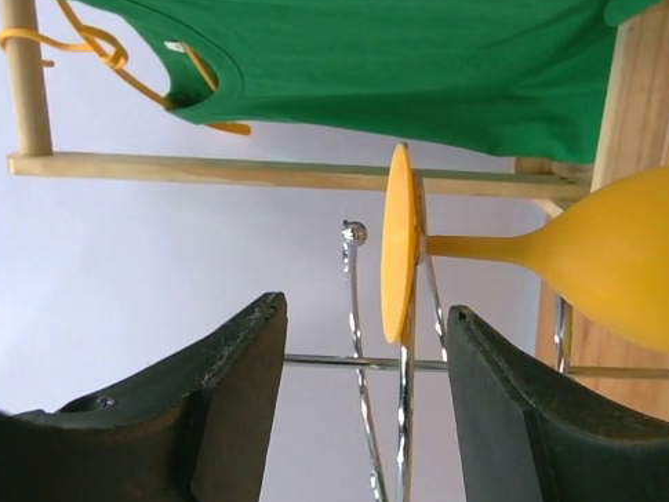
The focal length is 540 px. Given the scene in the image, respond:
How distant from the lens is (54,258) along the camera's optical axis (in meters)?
0.724

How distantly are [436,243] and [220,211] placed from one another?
0.545 meters

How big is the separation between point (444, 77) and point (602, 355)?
31.3cm

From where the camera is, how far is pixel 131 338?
0.737 meters

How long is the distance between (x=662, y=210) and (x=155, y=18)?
1.314 ft

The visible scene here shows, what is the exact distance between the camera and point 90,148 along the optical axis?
0.701 m

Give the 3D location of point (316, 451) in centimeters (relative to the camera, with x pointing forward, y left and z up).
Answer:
(75.5, 2.4, -27.8)

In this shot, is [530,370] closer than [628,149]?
Yes

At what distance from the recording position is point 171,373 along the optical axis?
9.0 cm

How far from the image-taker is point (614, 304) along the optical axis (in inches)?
7.50

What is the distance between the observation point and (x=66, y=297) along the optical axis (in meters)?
0.730

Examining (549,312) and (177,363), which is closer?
(177,363)

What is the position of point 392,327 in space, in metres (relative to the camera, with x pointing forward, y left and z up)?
(0.190, -0.021, -0.027)

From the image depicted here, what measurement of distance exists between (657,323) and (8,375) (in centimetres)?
79.7

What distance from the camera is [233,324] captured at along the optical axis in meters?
0.118

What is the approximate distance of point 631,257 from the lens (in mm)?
182

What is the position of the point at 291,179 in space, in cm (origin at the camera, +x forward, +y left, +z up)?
(52.3, 4.1, 6.9)

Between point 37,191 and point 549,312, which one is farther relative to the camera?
point 37,191

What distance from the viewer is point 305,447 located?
754 mm

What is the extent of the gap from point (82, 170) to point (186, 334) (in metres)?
0.275

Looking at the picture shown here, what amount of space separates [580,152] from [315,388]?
45.3cm

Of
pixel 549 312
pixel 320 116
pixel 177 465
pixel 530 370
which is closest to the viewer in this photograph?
pixel 177 465

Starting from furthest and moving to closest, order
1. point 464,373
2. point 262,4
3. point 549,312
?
point 549,312 > point 262,4 > point 464,373
